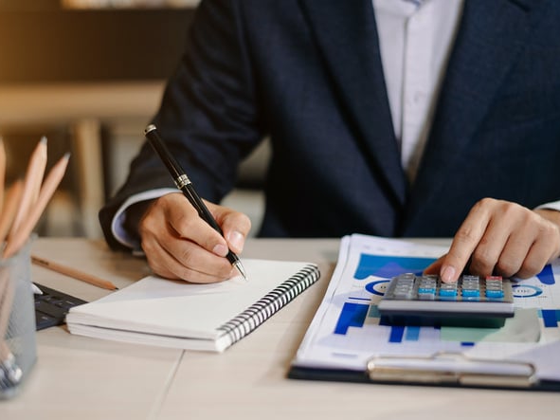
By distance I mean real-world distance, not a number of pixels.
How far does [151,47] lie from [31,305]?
2.94 metres

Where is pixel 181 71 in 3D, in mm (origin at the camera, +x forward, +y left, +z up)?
(1322, 167, 235)

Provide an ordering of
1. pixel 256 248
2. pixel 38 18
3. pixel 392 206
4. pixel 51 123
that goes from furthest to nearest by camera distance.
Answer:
pixel 38 18 > pixel 51 123 > pixel 392 206 > pixel 256 248

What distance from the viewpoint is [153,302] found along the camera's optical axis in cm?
81

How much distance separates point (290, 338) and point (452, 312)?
157 mm

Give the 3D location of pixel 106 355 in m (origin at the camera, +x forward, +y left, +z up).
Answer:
(0.72, 0.16, -0.13)

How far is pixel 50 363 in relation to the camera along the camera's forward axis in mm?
711

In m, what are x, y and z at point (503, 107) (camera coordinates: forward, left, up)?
(1.21, -0.35, 0.16)

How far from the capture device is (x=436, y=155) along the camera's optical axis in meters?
1.20

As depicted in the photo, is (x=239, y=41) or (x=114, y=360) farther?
(x=239, y=41)

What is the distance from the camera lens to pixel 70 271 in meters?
0.98

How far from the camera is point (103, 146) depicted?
3.06m

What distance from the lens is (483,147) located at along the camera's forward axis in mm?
1232

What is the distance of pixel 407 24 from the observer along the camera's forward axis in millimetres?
1238

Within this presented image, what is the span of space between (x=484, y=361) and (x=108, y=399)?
309 mm

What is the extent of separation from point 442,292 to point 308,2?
664mm

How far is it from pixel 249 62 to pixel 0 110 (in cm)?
189

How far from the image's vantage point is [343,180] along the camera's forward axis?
125cm

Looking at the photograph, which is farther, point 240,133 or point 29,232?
point 240,133

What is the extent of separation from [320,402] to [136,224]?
0.51 metres

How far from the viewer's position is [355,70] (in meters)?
1.22

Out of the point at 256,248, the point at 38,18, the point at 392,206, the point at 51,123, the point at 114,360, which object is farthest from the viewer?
the point at 38,18
